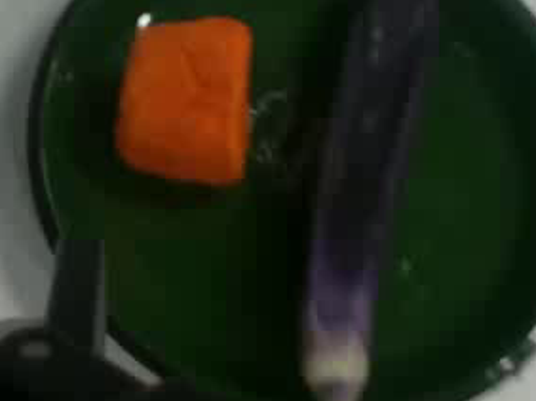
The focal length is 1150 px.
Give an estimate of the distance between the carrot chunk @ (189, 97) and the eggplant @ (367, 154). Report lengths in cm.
About 7.2 centimetres.
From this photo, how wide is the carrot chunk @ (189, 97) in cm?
About 5.0 centimetres.
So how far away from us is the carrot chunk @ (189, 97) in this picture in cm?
About 43.0 centimetres.
